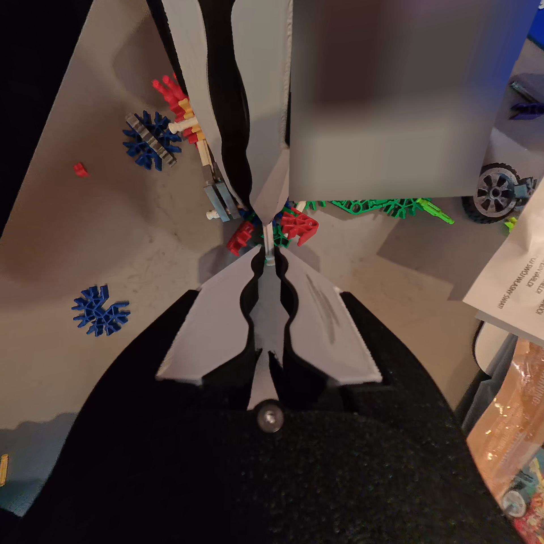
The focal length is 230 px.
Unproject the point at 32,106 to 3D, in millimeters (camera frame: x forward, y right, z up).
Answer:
(159, -167, 115)

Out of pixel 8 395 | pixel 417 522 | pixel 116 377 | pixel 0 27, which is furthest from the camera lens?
pixel 8 395

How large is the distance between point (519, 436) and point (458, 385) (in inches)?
2.13

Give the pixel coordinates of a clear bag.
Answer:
(512,427)

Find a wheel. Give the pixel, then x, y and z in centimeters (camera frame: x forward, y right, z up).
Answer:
[494, 194], at (18.2, 17.7, 6.2)

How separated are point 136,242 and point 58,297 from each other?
0.071m

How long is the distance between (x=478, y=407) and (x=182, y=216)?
0.952 feet

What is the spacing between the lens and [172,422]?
5.0cm

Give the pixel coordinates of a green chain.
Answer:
(382,206)

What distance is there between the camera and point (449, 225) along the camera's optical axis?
0.187 meters

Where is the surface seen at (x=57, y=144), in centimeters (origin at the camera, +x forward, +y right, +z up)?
(16.0, -15.1, 8.9)

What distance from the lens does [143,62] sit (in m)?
0.159

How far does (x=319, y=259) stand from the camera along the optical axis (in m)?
0.183

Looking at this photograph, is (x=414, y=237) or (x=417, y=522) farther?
(x=414, y=237)

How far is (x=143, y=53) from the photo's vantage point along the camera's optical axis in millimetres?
158

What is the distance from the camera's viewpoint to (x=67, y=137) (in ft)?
0.526

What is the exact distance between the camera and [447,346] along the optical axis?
7.76 inches

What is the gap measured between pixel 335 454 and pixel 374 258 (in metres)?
0.163

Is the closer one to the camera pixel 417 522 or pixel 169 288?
pixel 417 522

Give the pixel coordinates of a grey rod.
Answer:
[268, 244]

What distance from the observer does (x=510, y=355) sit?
0.193 m
